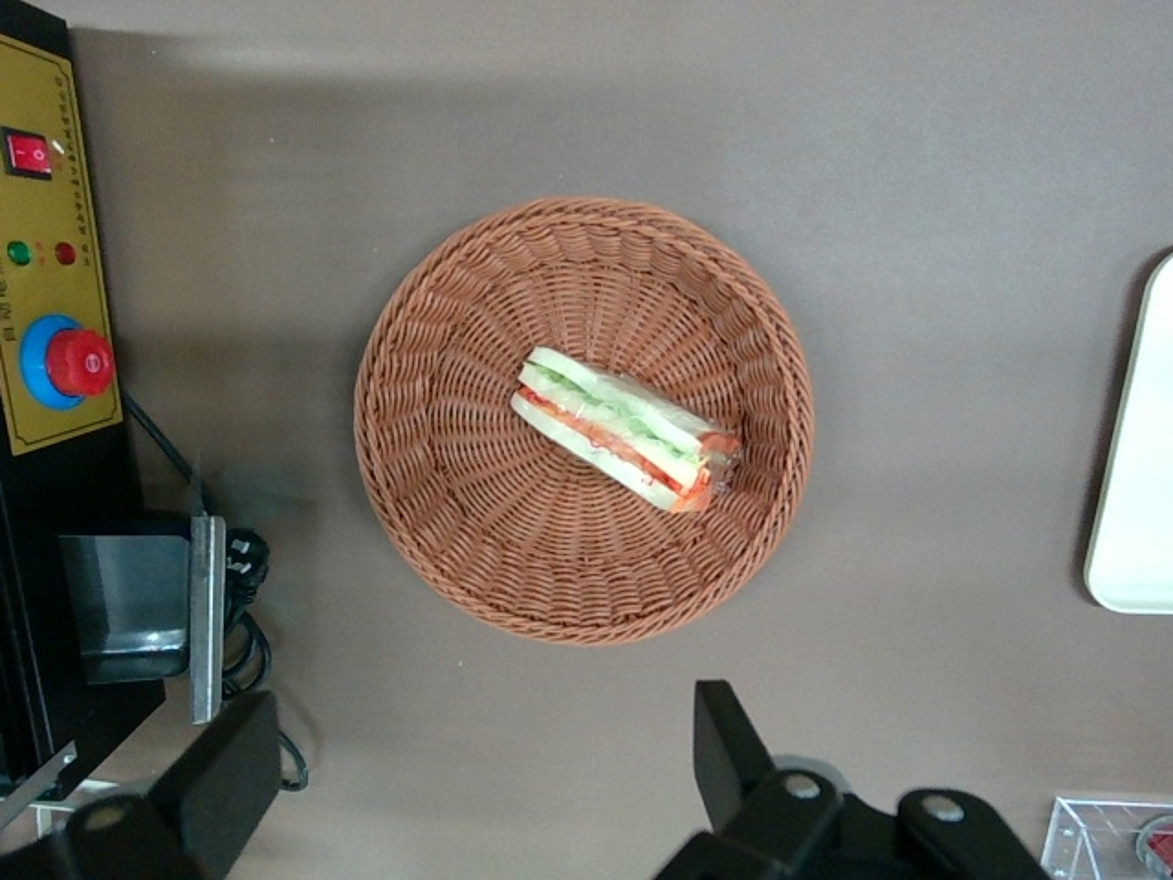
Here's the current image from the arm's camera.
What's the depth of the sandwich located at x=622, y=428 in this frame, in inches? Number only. 16.1
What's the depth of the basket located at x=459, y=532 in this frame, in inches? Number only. 19.8
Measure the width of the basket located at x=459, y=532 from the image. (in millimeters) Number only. 290
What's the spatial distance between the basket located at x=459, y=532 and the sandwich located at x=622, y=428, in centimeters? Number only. 16.3
